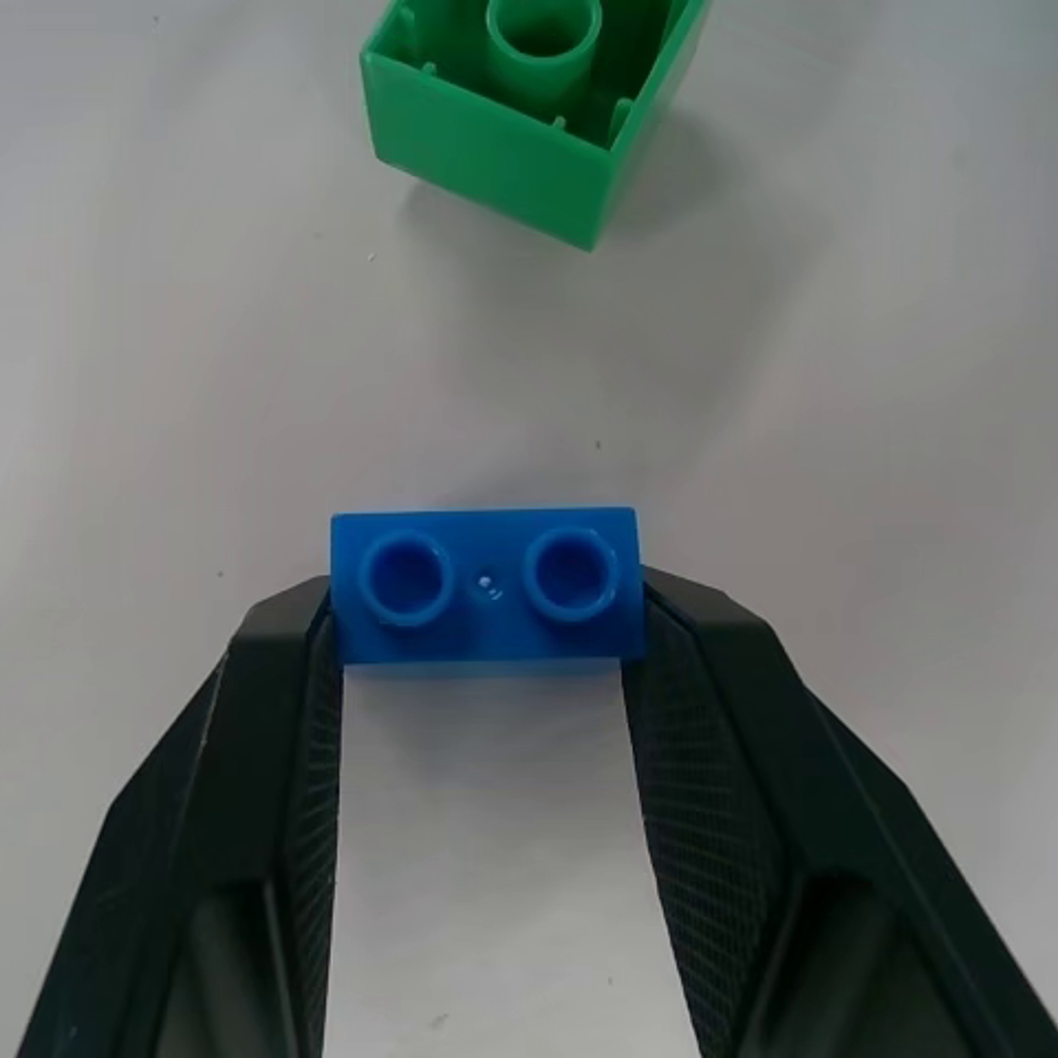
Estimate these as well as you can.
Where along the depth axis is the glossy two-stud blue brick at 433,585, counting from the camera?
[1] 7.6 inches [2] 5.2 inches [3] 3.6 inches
3
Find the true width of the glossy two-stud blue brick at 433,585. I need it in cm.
1.5 centimetres.
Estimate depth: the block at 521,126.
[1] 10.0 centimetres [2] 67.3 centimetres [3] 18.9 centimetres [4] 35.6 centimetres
1
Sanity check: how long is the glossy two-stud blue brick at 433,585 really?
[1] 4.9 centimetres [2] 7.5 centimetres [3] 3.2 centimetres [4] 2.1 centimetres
3
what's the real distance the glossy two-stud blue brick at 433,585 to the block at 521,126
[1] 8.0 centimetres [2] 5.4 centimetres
2
